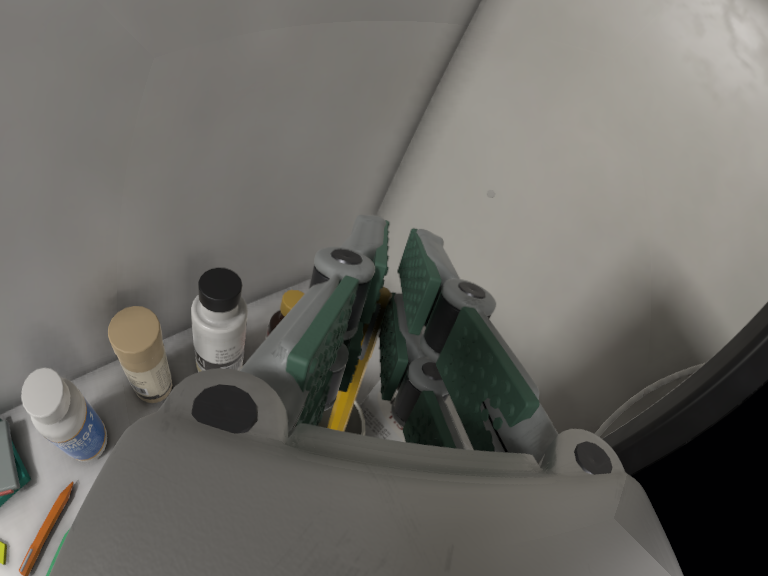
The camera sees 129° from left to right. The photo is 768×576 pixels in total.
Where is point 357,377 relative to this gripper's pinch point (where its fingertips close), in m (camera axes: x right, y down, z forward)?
(-0.013, 0.039, 0.030)

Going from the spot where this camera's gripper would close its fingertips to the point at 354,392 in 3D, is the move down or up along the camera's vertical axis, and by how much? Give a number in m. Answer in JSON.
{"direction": "down", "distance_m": 0.049}

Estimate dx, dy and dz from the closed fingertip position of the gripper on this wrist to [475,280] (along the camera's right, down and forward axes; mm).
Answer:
(115, -13, 288)

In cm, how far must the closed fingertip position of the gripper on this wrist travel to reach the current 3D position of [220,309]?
16.8

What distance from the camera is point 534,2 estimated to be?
244 millimetres

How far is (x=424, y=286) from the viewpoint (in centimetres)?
9.7

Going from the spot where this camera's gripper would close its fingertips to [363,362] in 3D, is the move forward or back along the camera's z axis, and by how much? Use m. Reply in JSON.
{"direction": "forward", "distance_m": 0.026}

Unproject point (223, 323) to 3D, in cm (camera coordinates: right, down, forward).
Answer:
(-13.0, 2.9, 25.4)

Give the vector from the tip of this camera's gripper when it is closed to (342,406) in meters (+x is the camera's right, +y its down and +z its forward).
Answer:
(-0.021, 0.058, 0.039)

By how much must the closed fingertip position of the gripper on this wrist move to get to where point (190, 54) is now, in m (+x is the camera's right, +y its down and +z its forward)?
(-0.123, -0.153, 0.027)

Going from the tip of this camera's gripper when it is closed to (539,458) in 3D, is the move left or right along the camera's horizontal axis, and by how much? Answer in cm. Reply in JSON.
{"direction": "right", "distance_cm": 2.8}

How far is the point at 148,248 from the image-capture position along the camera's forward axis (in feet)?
0.79

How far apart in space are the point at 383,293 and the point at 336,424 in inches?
3.33

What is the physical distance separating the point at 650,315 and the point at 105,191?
49.8cm

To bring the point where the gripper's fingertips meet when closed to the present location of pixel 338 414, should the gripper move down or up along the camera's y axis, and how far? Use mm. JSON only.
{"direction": "down", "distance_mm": 64}

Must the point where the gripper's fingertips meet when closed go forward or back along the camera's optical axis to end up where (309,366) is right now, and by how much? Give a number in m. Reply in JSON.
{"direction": "back", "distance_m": 0.078}

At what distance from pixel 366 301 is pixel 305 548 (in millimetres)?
76

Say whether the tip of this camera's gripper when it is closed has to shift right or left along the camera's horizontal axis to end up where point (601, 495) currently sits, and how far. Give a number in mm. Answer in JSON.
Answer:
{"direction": "right", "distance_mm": 31}

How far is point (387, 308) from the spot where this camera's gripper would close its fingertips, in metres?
0.02

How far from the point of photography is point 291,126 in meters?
0.27
